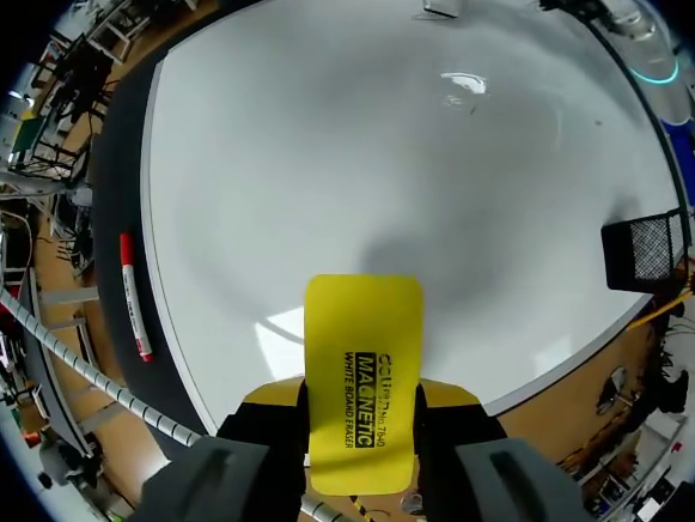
Input: Which is the closer of the two, pixel (178, 174) or pixel (400, 479)?
Output: pixel (400, 479)
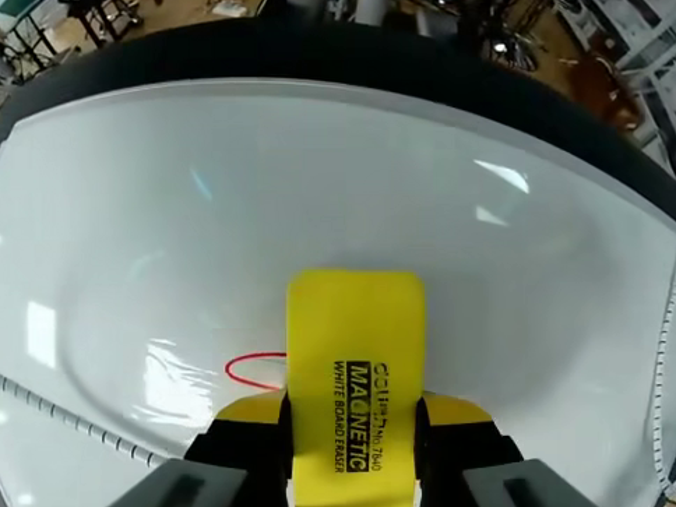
Input: Which is the closer of the two, pixel (268, 252) or the yellow eraser located at (356, 345)?
Output: yellow eraser located at (356, 345)
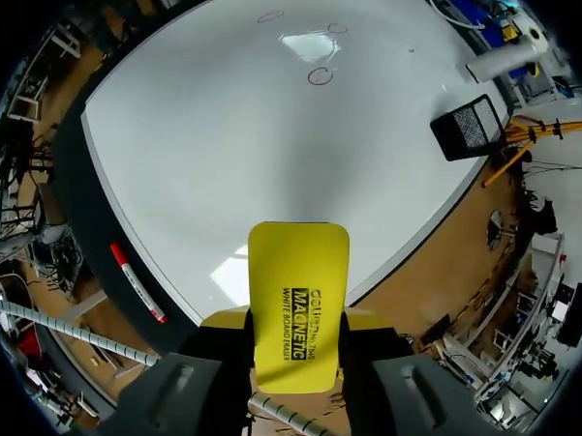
Input: Which is the closer of the two, the yellow eraser located at (298, 276) or pixel (437, 73)?
Output: yellow eraser located at (298, 276)
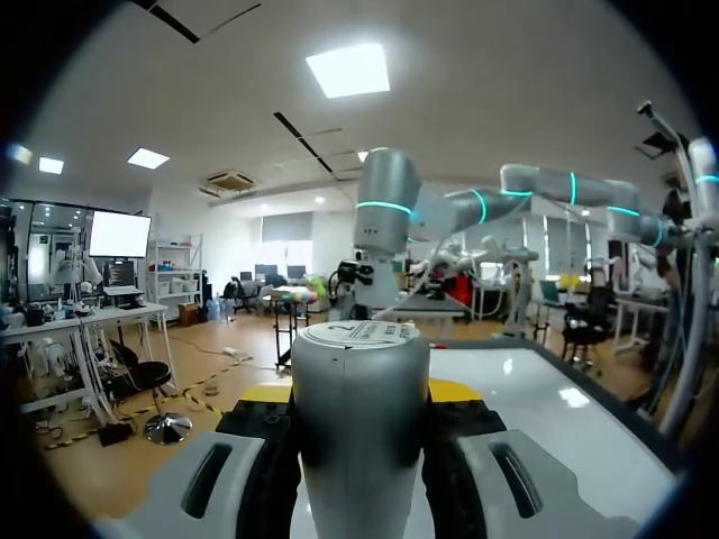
Input: Which is the closer of the two, pixel (438, 200) or the probe located at (360, 431)?
Output: probe located at (360, 431)
